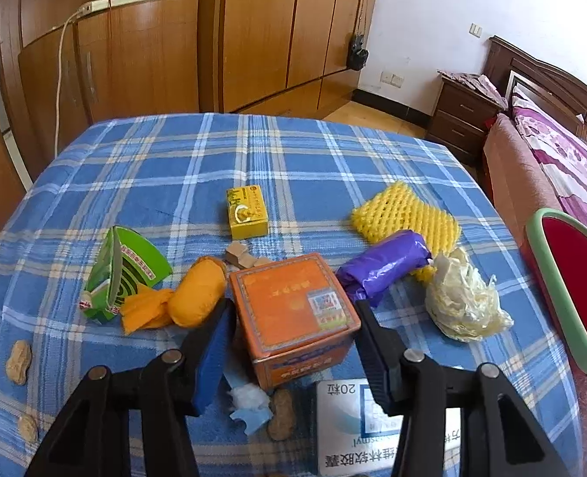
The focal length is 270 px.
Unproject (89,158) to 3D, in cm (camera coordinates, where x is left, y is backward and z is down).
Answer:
(24.2, -24.0, -9.3)

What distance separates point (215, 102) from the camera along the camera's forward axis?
73.4 cm

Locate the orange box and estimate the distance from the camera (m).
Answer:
(295,311), 0.103 m

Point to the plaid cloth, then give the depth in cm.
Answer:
[167, 174], 23.2 cm

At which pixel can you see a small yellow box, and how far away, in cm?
[247, 213], 18.5 cm

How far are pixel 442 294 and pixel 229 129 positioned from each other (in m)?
0.284

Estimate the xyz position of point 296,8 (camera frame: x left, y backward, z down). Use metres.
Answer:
(-0.007, -0.747, -0.883)

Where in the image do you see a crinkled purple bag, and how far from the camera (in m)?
(382,263), 0.156 m

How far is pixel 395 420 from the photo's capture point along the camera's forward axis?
0.100m

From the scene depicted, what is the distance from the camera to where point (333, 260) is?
18.8cm

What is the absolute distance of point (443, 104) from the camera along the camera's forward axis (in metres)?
1.379

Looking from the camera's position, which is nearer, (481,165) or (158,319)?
(158,319)

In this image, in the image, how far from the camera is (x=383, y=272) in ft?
0.501

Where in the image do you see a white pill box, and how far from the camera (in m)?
(351, 431), 0.096 m

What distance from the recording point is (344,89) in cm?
168.1

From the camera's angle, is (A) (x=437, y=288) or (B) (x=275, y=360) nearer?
(B) (x=275, y=360)

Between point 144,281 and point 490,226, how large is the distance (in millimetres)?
331

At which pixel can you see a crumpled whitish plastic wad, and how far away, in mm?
[460, 300], 128 mm

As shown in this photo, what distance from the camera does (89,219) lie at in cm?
18.3

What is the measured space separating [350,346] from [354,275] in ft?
0.153

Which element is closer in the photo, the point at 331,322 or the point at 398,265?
the point at 331,322

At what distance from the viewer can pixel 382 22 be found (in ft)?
4.729

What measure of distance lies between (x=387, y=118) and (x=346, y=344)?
6.923 ft
